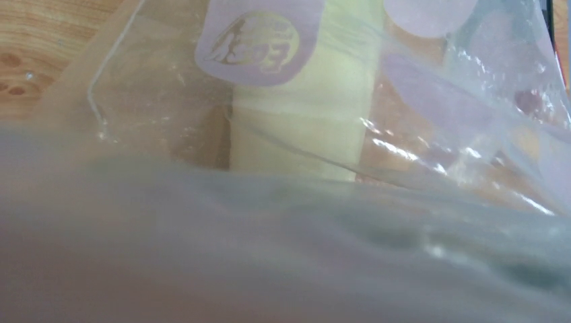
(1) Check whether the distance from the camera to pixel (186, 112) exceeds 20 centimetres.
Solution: No.
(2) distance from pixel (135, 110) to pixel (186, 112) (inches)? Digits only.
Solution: 0.9
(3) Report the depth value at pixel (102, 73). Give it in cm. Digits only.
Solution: 12.5
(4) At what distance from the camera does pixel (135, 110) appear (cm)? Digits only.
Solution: 13.1
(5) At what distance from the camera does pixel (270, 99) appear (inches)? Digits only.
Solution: 5.7
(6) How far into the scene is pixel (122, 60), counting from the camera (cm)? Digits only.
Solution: 13.1
